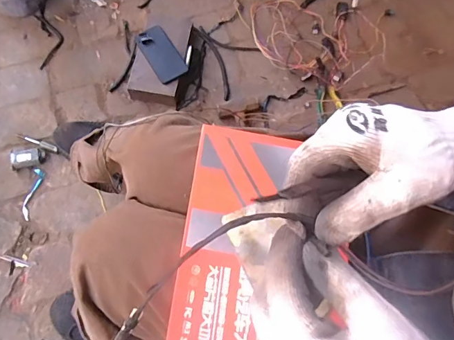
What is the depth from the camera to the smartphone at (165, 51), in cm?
95.8
